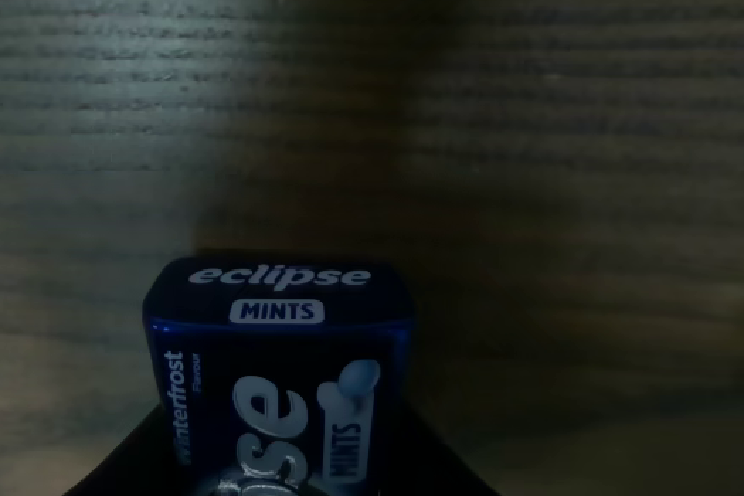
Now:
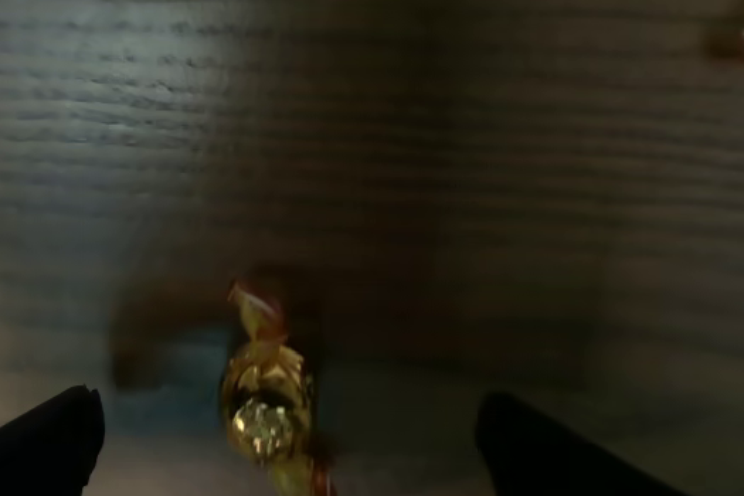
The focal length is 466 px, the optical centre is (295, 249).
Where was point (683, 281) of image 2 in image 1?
out of view
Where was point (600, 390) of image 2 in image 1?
out of view
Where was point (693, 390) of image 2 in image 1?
out of view
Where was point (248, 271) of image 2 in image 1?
moved
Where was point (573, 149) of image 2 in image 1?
out of view
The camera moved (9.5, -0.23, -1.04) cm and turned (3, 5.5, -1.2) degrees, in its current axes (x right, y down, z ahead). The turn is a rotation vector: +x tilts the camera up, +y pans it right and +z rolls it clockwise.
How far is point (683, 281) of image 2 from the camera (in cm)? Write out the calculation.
Match in image 1: out of view, so can't triangulate
Depth ≈ 9.7 cm
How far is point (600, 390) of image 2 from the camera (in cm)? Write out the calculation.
Match in image 1: out of view, so can't triangulate
Depth ≈ 10.5 cm
